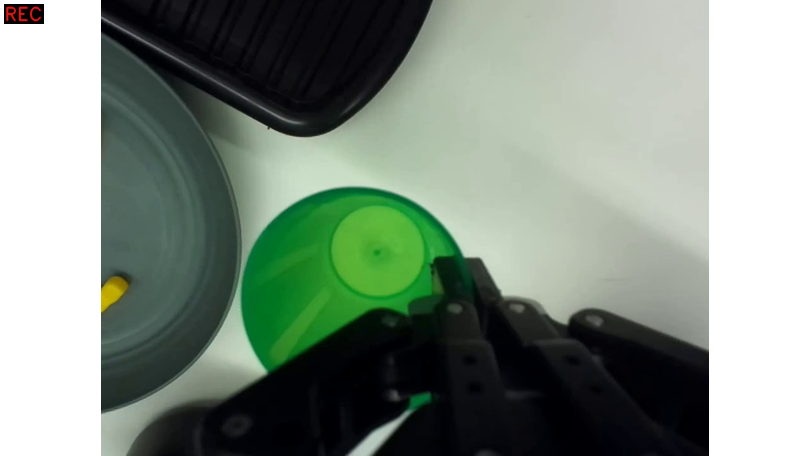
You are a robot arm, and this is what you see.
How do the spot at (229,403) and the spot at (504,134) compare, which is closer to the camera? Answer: The spot at (229,403).
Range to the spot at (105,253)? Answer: Approximately 11.2 inches.
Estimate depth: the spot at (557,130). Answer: Approximately 12.1 inches.
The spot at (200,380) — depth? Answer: Approximately 13.0 inches.
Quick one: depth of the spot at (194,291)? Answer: Approximately 11.7 inches.
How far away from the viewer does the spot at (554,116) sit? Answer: Approximately 11.9 inches.
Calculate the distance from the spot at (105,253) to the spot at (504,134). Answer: Approximately 10.5 inches.
